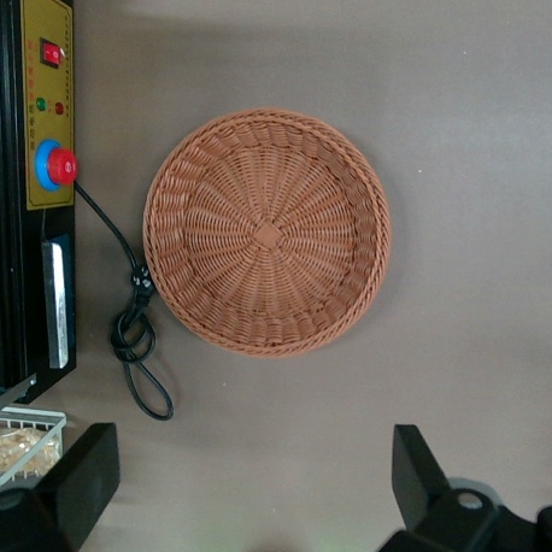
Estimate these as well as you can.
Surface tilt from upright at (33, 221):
1°
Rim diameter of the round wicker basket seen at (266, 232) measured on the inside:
27 cm
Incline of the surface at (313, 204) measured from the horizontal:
0°
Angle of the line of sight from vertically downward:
14°
